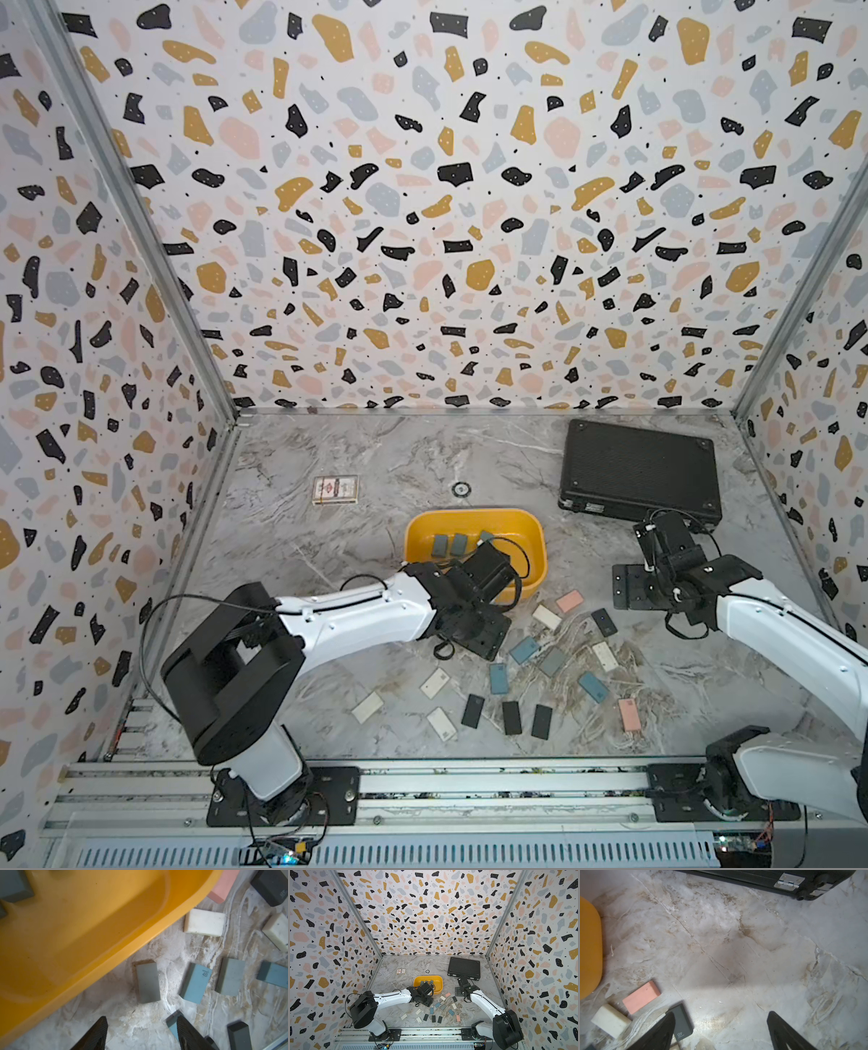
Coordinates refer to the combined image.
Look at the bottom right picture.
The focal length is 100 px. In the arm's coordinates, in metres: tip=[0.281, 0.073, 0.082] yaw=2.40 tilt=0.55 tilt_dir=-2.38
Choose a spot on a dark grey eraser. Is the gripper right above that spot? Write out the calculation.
Dark grey eraser: pixel (681, 1019)
Going straight down, the gripper lands at: (720, 996)
Error right in the image ≈ -0.058 m
Error up in the image ≈ -0.029 m
Image right, in the arm's axes = (cos(yaw), sin(yaw)) = (cos(2.40), sin(2.40)) = (-0.737, 0.675)
Image up, in the arm's axes = (-sin(yaw), cos(yaw)) = (-0.675, -0.737)
Move = error right × image right + error up × image up = -0.058 × (-0.737, 0.675) + (-0.029) × (-0.675, -0.737) = (0.062, -0.018) m
Target = tip + move = (0.281, 0.073) + (0.062, -0.018) = (0.343, 0.055) m
Length of the move = √(0.062² + (-0.018)²) = 0.065 m
Lined up (within 0.02 m)? 0.065 ≥ 0.02, so no
